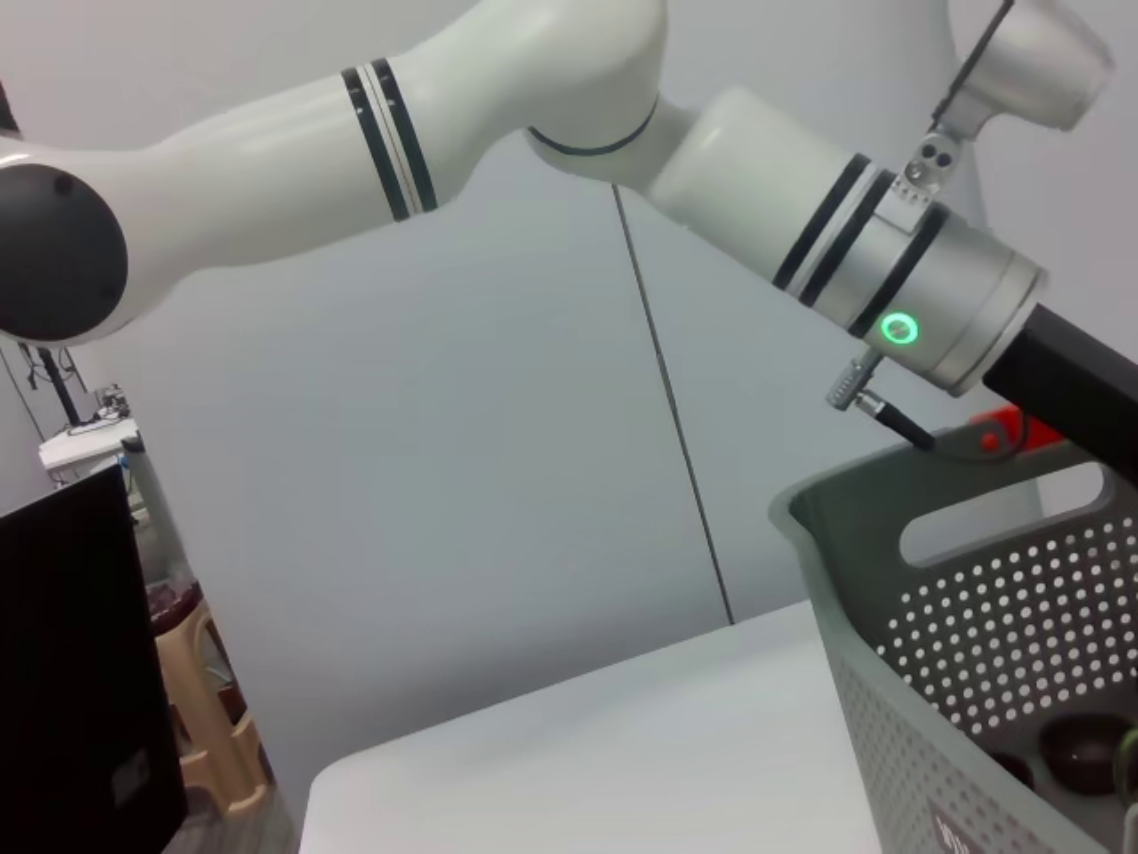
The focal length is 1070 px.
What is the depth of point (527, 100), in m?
0.41
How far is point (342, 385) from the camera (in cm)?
80.2
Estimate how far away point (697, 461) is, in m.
0.84
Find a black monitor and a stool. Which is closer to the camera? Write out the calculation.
Black monitor: pixel (89, 751), depth ≈ 88.6 cm
Stool: pixel (223, 765), depth ≈ 229.0 cm
Compare the depths: 88.6 < 229.0
Answer: black monitor
